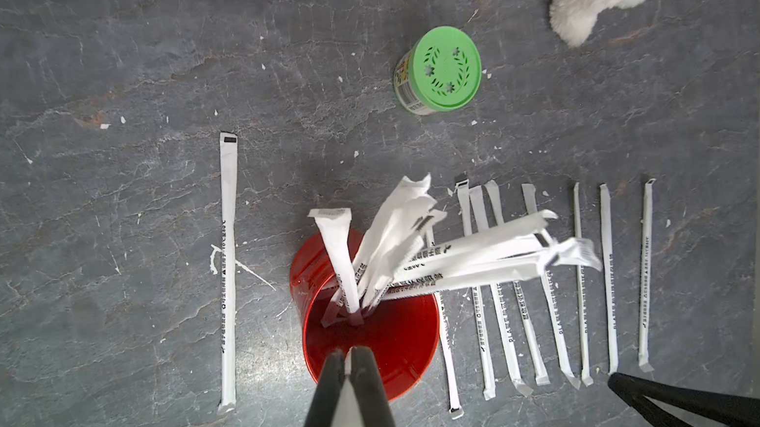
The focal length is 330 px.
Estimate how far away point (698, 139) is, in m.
0.45
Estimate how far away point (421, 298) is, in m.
0.23
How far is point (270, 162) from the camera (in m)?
0.30
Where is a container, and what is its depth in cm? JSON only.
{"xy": [399, 330], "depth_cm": 25.9}
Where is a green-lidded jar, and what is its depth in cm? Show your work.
Position in the image: (435, 80)
Opposite edges: (412, 48), (468, 102)
Span in the image = sqrt((468 - 412)**2 + (102 - 48)**2) = 78 px
True span ~ 6.8 cm
Depth = focal length * true span / span in the image = 330 * 6.8 / 78 = 28.8 cm
